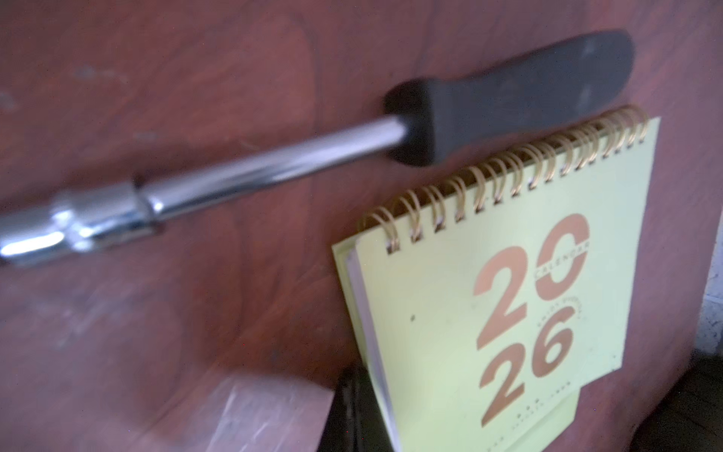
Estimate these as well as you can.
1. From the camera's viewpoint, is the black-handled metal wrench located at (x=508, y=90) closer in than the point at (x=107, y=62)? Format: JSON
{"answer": false}
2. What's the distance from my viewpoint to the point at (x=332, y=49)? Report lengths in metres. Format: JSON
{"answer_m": 0.064}
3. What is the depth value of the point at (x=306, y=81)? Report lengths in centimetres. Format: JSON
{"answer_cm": 6.4}
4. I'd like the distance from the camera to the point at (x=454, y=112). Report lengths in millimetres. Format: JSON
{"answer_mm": 65}
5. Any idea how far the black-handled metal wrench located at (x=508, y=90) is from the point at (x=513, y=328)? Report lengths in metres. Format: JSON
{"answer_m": 0.097}
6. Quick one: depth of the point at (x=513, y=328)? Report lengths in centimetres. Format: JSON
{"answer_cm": 11.7}
